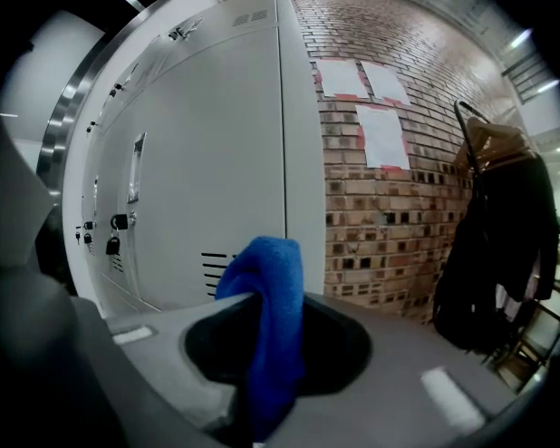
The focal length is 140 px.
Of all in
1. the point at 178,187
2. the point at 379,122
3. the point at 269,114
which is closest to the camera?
the point at 269,114

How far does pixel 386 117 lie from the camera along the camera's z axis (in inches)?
16.59

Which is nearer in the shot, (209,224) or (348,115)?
(209,224)

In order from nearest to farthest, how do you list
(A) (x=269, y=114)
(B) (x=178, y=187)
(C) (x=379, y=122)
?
(A) (x=269, y=114)
(B) (x=178, y=187)
(C) (x=379, y=122)

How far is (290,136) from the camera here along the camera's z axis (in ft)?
0.37

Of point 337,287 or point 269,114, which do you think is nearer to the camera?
point 269,114

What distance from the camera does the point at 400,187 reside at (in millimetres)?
445

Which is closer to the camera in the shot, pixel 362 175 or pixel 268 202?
pixel 268 202

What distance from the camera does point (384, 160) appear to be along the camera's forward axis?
44.8 centimetres

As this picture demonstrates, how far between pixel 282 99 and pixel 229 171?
92 millimetres

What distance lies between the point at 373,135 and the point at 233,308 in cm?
70.2

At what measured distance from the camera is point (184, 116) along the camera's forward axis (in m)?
0.12

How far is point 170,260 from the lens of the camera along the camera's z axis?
0.15 m

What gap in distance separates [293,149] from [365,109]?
0.66 metres

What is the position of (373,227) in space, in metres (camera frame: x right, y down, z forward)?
(0.372, 0.013, 0.481)

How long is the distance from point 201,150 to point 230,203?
71 mm

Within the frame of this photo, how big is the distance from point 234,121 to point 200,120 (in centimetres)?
4.7

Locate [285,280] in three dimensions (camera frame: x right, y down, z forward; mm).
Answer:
(4, 39, 89)

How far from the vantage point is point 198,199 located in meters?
0.13

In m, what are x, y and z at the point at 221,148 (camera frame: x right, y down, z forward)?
(-0.060, -0.077, 0.123)

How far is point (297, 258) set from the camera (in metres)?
0.10

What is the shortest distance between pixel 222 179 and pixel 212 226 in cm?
4.9

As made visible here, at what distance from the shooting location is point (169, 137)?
13.2 cm
